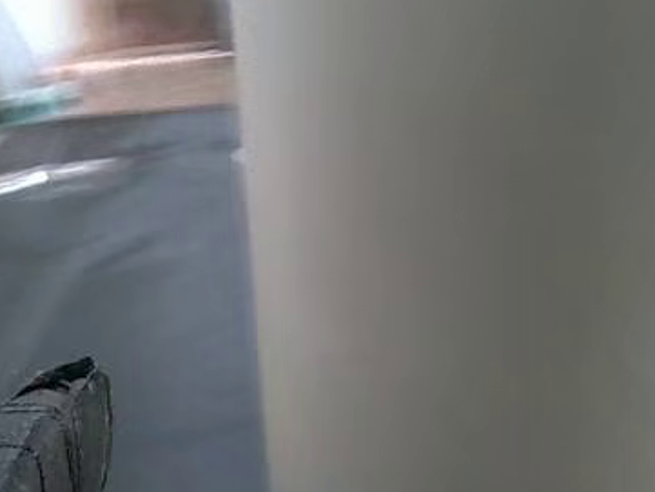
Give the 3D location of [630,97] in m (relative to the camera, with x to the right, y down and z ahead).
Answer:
(0.017, -0.008, 0.043)

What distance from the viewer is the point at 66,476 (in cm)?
7.6

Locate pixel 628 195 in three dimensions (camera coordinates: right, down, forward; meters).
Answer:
(0.018, -0.003, 0.045)

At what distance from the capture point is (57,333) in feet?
1.278

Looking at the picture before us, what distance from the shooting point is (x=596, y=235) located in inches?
1.80

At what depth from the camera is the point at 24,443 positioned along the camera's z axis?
2.79 inches

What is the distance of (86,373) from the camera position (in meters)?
0.094

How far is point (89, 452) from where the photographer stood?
0.284 feet

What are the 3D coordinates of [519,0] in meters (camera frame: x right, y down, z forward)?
(0.010, -0.013, 0.042)

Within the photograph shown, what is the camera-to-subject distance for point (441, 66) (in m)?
0.044

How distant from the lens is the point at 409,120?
4.5cm

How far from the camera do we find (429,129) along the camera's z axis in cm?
4.5
